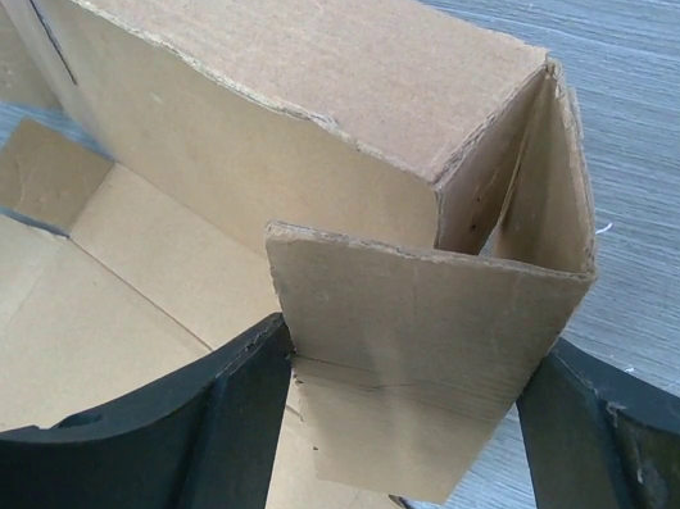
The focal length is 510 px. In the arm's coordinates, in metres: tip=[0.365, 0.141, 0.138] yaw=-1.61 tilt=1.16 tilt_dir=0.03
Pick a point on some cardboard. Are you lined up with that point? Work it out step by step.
Cardboard: at (112, 303)
Where the gripper would land if lowered vertically: (396, 321)
Error right in the picture: about -0.198 m
Error up in the picture: about 0.036 m
Picture right, in the arm's axes = (cos(yaw), sin(yaw)) = (cos(-1.61), sin(-1.61)) = (-0.039, -0.999)
Picture up, in the arm's axes = (-sin(yaw), cos(yaw)) = (0.999, -0.039)
Move = error right * picture right + error up * picture up = -0.198 * (-0.039, -0.999) + 0.036 * (0.999, -0.039) = (0.044, 0.196) m
New position = tip + move = (0.365, 0.141) + (0.044, 0.196) = (0.409, 0.337) m
Distance to move = sqrt(0.044^2 + 0.196^2) = 0.201 m
Lined up (within 0.02 m)? 0.201 >= 0.02, so no
